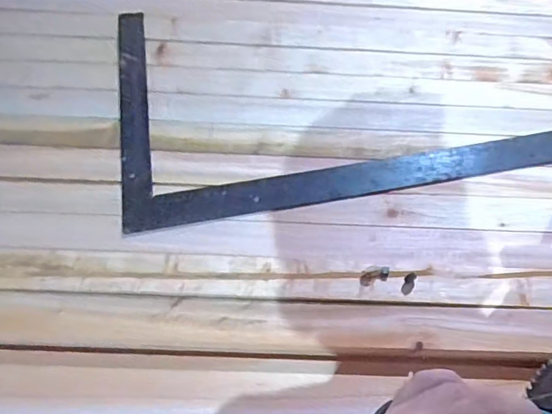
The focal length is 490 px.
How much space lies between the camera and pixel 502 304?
0.538m

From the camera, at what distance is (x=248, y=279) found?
1.914 ft

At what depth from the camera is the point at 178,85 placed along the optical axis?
76.3cm

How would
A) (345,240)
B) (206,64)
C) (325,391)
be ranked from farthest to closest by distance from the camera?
(206,64) > (345,240) > (325,391)

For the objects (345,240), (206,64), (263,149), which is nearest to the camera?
(345,240)

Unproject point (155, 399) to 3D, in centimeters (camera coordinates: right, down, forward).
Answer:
(-13.0, 21.1, 54.5)

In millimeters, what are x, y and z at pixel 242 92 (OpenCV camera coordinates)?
(-45, -165, 743)

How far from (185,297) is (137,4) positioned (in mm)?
518

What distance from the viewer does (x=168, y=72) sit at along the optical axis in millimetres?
776

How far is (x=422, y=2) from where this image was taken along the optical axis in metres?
0.806

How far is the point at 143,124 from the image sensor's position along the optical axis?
724 millimetres

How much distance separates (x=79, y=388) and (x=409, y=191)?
0.459 m

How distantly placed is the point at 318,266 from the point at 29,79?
524 mm

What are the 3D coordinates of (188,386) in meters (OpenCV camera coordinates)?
(-0.094, 0.196, 0.539)

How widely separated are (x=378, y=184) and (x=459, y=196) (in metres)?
0.106

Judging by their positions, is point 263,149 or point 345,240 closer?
point 345,240

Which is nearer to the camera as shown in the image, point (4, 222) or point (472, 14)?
point (4, 222)

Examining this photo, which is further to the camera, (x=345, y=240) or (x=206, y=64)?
(x=206, y=64)

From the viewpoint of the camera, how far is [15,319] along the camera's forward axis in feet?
2.001

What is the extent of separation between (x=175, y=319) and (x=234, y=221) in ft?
0.450

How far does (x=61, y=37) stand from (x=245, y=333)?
1.827 feet

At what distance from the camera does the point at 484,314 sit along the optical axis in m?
0.534

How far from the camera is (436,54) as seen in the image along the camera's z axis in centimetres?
75.4
